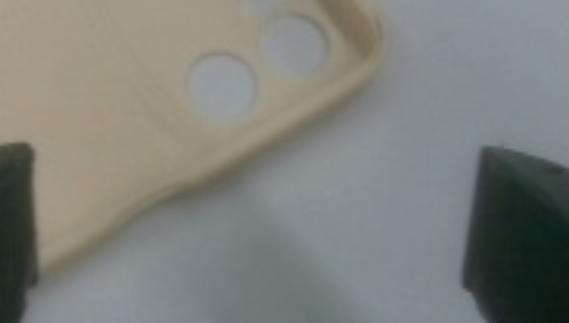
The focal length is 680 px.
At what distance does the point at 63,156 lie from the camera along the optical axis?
0.501 ft

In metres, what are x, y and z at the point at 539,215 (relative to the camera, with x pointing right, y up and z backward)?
(0.030, -0.006, -0.085)

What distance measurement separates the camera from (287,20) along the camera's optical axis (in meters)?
0.172

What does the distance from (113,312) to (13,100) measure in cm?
5.6

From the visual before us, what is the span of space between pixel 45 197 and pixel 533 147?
11.7 cm

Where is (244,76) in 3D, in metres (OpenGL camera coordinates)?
(-0.010, 0.021, -0.166)

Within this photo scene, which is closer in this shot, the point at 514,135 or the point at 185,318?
the point at 185,318

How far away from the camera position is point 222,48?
6.58 inches

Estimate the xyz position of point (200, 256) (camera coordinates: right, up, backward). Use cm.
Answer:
(-1.9, -2.1, -15.1)

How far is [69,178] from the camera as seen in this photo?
15.1 centimetres

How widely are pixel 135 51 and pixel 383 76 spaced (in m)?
0.062

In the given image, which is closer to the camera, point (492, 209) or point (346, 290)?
point (492, 209)

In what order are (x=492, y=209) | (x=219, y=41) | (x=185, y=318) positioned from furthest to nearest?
(x=219, y=41) → (x=185, y=318) → (x=492, y=209)

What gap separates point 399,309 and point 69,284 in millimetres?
73

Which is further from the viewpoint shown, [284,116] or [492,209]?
[284,116]

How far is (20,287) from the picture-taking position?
3.55 inches

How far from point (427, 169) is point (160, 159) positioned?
0.063 metres

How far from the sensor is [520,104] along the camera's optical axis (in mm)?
174

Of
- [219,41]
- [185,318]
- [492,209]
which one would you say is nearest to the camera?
[492,209]

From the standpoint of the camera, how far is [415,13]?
178mm

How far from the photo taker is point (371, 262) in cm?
15.8

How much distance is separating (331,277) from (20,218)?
82mm

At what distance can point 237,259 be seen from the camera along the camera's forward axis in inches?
5.99
